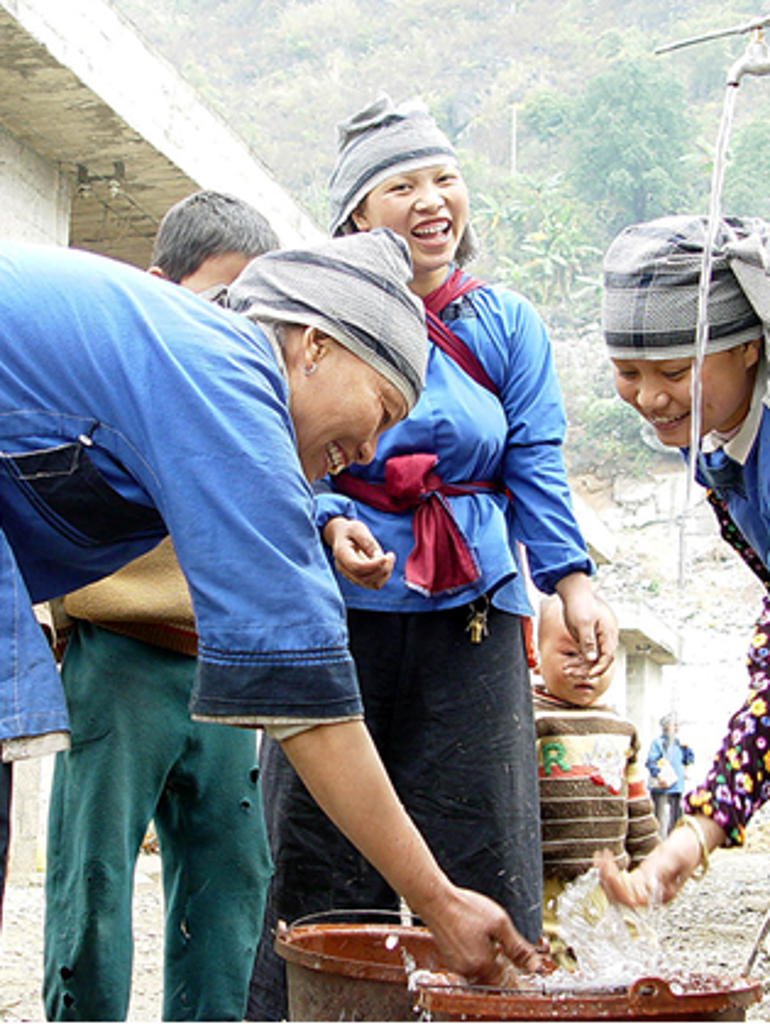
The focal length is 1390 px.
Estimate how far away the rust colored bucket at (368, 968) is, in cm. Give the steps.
Endpoints: (284, 966), (443, 966)
Real size ≈ 25.9 cm
Size in the image = 443 − 284 = 159 px
Depth = focal length × real size / size in the image = 1390 × 25.9 / 159 = 226.4 cm
